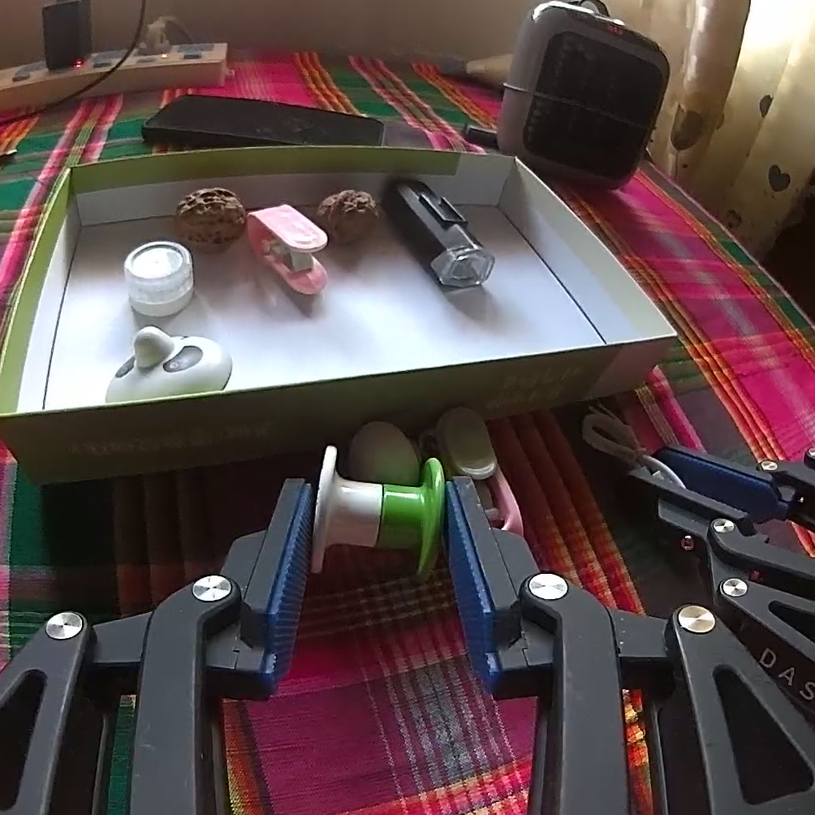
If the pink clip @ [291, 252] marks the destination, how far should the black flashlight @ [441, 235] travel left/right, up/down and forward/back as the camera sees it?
left: 63 mm; down: 13 mm; back: 23 mm

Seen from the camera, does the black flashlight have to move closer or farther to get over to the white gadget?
closer

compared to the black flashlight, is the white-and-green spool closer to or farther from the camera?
closer

